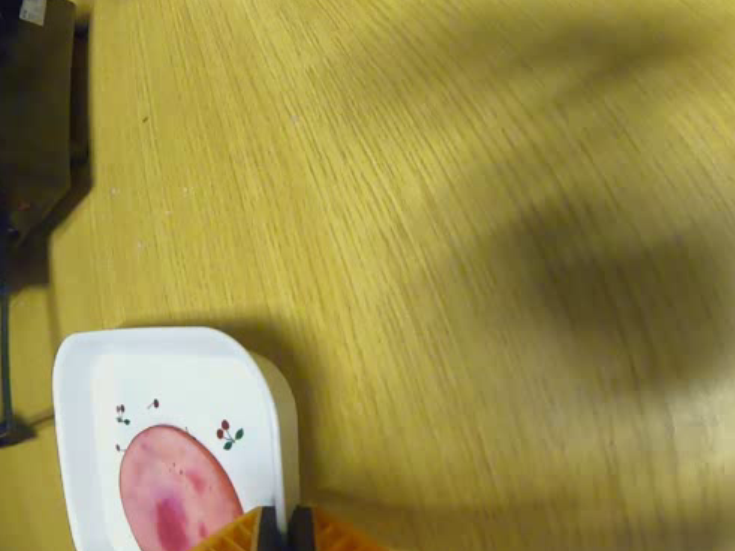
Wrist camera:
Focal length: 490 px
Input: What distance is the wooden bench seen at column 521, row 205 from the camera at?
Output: ~14.0 centimetres
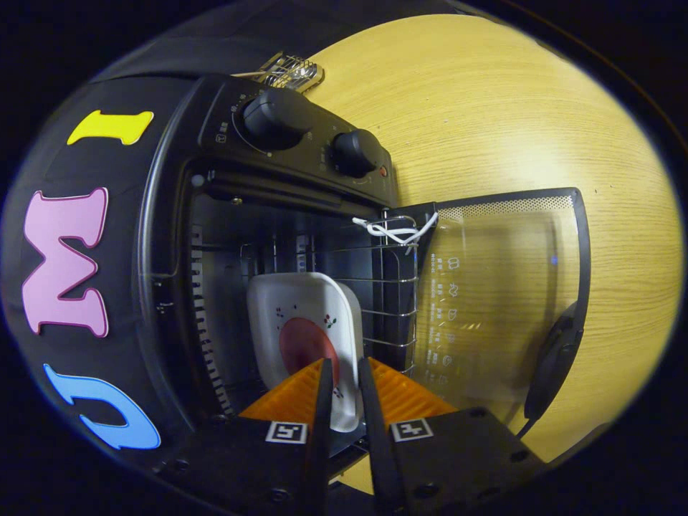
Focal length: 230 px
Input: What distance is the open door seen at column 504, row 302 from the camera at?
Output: ~14.4 centimetres
